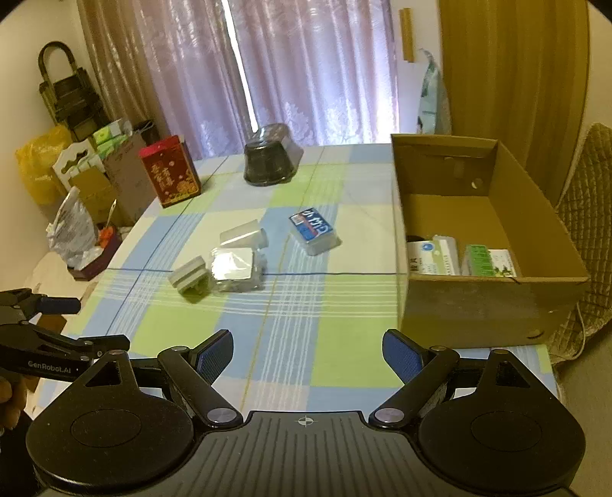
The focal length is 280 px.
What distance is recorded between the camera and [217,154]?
1643 mm

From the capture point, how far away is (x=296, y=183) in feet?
2.036

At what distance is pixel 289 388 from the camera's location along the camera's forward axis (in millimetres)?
310

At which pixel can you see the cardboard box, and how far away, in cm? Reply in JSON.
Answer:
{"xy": [493, 306], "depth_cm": 23.4}

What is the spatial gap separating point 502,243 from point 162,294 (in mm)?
588

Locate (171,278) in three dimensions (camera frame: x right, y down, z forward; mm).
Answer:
(-200, 20, 398)

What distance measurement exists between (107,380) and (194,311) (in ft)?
1.212

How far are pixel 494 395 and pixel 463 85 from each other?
76.7 cm

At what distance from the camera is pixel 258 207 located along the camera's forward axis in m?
0.577

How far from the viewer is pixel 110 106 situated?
4.790ft

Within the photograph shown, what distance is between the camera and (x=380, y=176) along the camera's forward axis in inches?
23.27

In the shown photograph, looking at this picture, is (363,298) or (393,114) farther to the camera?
(393,114)

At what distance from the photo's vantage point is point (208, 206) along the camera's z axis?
24.37 inches

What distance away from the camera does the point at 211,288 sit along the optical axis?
443 mm

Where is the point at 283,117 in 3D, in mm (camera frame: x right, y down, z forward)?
(-124, -833, 1475)

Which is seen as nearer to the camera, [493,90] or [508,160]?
[508,160]

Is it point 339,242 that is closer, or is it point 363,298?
point 363,298

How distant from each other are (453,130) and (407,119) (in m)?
0.637
